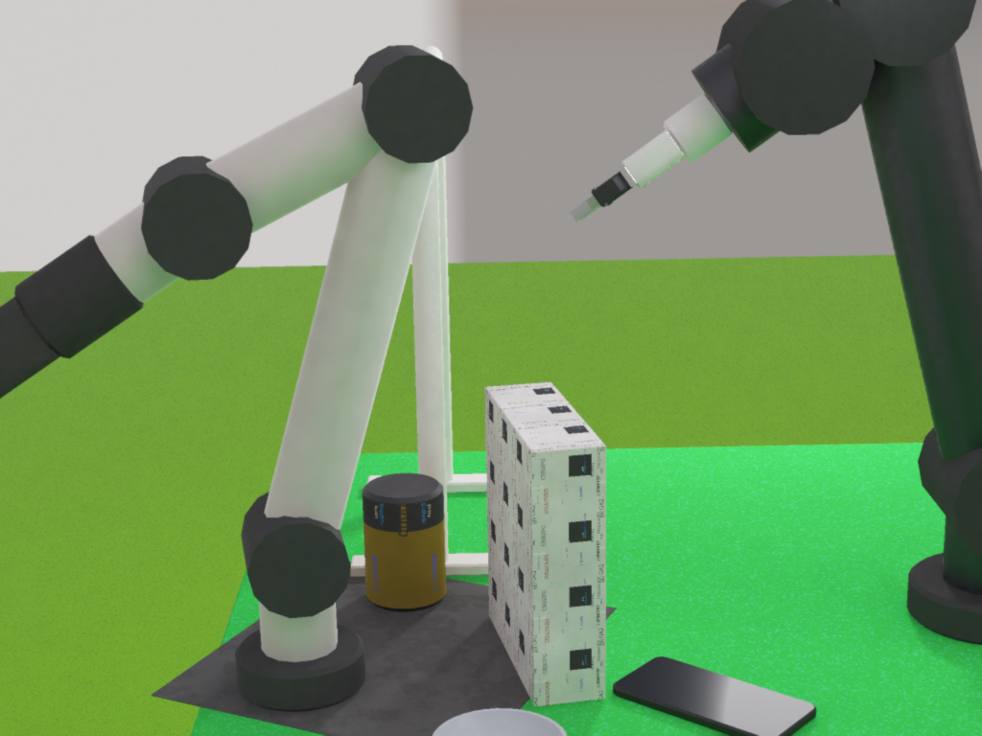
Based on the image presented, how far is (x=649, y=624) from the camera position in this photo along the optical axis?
4.913ft

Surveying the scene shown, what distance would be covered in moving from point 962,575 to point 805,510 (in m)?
0.306

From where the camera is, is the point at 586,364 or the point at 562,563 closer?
the point at 562,563

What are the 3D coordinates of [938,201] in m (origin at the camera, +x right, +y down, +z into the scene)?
(0.360, -0.134, 1.360)

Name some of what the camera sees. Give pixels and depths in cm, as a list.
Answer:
- can [404,541]: 150.7 cm
- box [547,541]: 131.2 cm

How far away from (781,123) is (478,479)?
646 mm

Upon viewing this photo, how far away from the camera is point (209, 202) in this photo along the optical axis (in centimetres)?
123.3

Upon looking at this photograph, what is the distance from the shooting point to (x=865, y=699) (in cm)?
135.4

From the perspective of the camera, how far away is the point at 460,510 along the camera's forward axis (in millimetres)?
1778

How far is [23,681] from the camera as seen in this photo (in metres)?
2.832

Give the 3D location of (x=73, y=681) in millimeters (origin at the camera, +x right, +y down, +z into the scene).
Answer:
(-700, 526, 2829)

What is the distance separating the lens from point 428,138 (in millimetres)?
1250

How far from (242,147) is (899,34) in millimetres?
512

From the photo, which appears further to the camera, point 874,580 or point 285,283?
point 285,283

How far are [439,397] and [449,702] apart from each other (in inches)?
12.50

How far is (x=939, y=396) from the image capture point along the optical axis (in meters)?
1.427

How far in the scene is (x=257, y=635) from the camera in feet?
4.608

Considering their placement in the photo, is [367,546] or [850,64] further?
[367,546]
